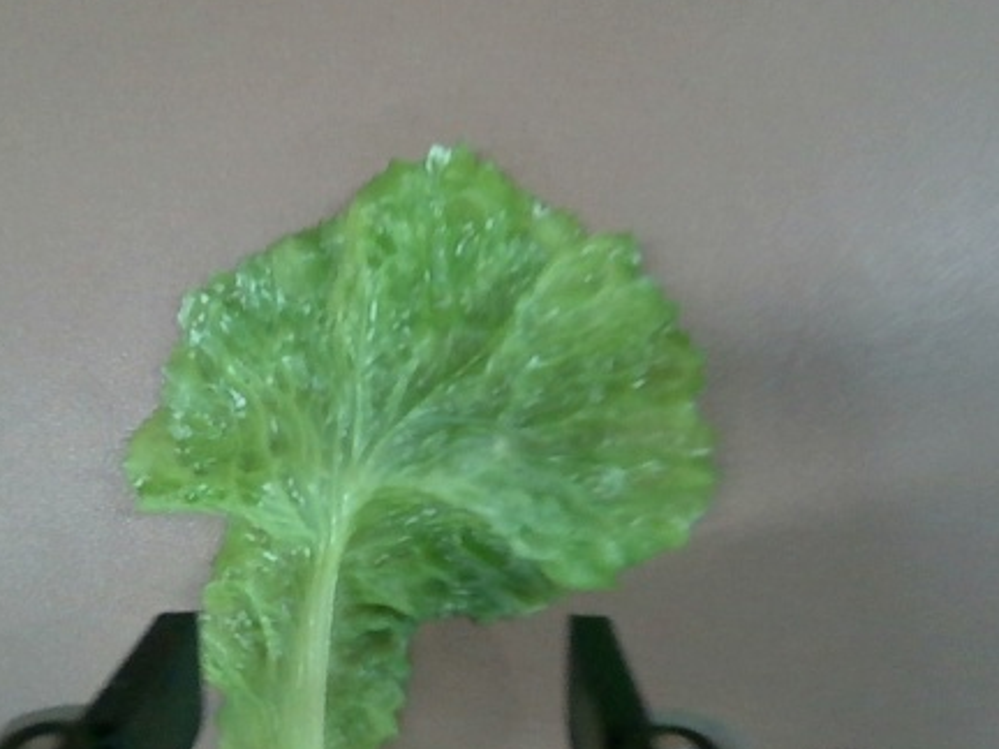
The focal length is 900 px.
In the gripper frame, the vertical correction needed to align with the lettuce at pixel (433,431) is 4 cm up.
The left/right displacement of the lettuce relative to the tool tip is 1 cm right.
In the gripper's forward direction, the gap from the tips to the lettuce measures 4 cm.
